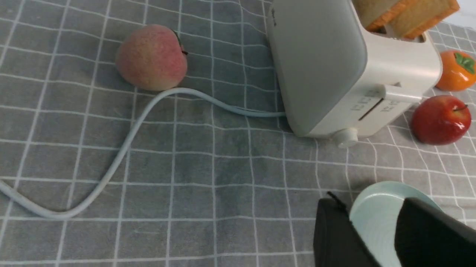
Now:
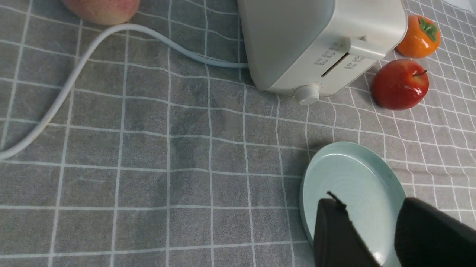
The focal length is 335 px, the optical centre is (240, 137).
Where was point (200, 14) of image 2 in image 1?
[239, 72]
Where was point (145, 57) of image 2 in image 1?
[191, 114]
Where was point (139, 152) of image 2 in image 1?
[188, 204]
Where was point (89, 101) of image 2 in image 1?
[142, 159]
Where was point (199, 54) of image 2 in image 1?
[240, 107]
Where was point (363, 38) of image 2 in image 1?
[398, 84]
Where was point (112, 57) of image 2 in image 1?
[163, 118]
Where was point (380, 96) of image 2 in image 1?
[421, 133]
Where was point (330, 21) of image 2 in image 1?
[362, 73]
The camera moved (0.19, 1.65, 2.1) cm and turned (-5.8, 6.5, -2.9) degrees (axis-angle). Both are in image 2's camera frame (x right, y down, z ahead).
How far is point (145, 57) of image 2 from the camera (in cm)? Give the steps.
Same point in image 1: (191, 114)
Lens distortion: small
Corrected for the turn = (191, 114) rotated by (5.8, -6.5, 2.9) degrees = (153, 75)
Shift in y = 75 - 57 = 18 px
Pixels from centre = 75 - 137 = -62 px
Depth = (focal length * move down - pixels from centre * move ahead) / shift = (335 * 1.65 - (-62) * 2.1) / 18 = (552.75 - (-130.2)) / 18 = 682.95 / 18 = 37.9 cm
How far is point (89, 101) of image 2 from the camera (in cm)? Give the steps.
Same point in image 1: (142, 159)
Lens distortion: small
Corrected for the turn = (142, 159) rotated by (5.8, -6.5, 2.9) degrees = (99, 119)
Shift in y = 119 - 101 = 18 px
Pixels from centre = 119 - 137 = -18 px
Depth = (focal length * move down - pixels from centre * move ahead) / shift = (335 * 1.65 - (-18) * 2.1) / 18 = (552.75 - (-37.8)) / 18 = 590.55 / 18 = 32.8 cm
